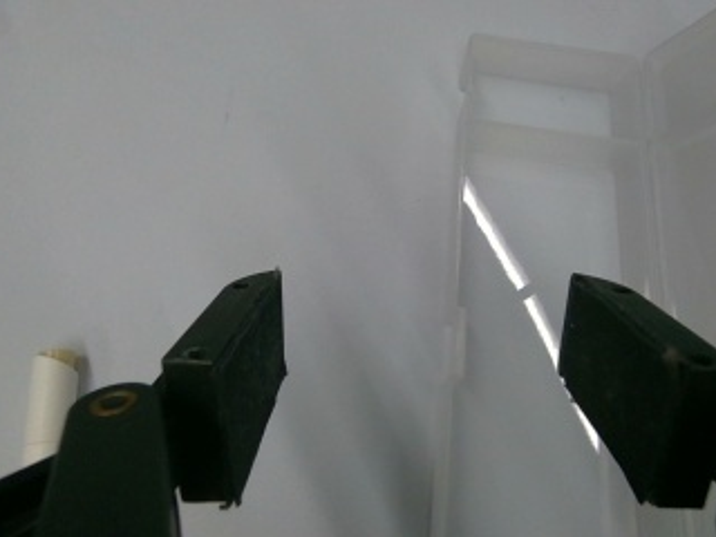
Q1. Say which is more distant from the camera: the spot at pixel (685, 332) or the spot at pixel (426, 137).
(1) the spot at pixel (685, 332)
(2) the spot at pixel (426, 137)
A1. (2)

Q2. how far the spot at pixel (283, 439) from the spot at pixel (596, 417)
(1) 2.9cm
(2) 5.5cm
(3) 10.5cm
(4) 20.0cm
A2. (3)

Q3. Can you estimate how far the spot at pixel (573, 448) is from the spot at pixel (685, 198)?
(1) 11.6cm
(2) 6.3cm
(3) 21.4cm
(4) 3.4cm
A3. (1)

Q4. So how far away from us is the spot at pixel (685, 198) in this picture?
(1) 9.2cm
(2) 42.3cm
(3) 19.7cm
(4) 4.3cm
A4. (3)

Q5. What's the straight distance from the spot at pixel (426, 137) over to the spot at pixel (334, 430)?
(1) 6.7cm
(2) 12.1cm
(3) 3.7cm
(4) 2.1cm
A5. (2)

